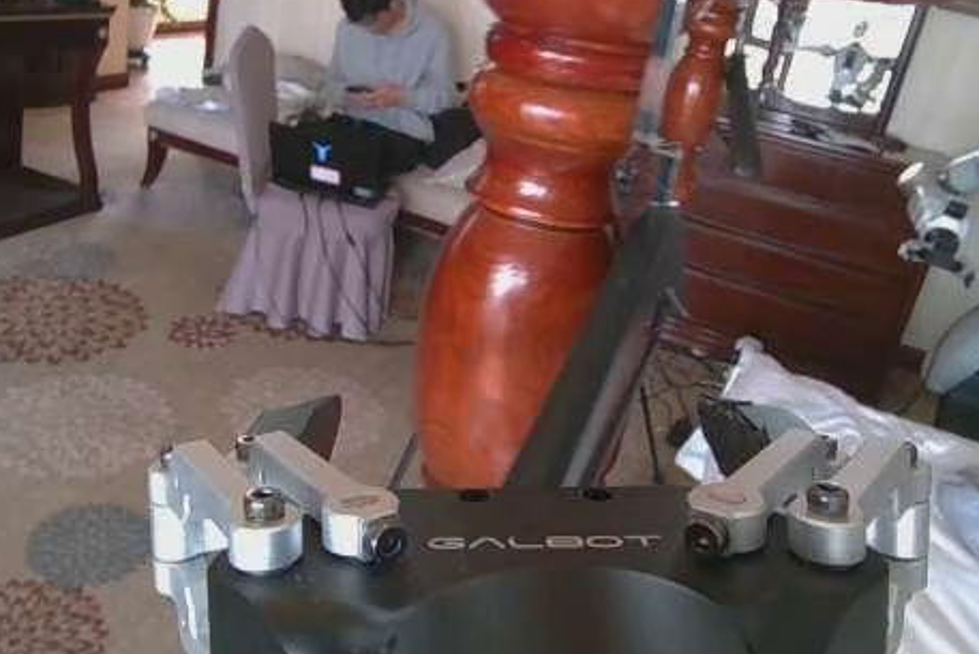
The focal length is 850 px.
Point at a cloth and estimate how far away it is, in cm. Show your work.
Location: (410, 58)
Edges: (338, 39), (453, 80)
Span in pixels = sqrt((453 - 338)^2 + (80 - 39)^2) = 122 px
True span: about 45.1 cm
Distance from the camera = focal length * true span / span in pixels = 850 * 45.1 / 122 = 314.2 cm
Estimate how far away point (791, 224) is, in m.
3.026
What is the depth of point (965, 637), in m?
1.092
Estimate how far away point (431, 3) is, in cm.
372.1
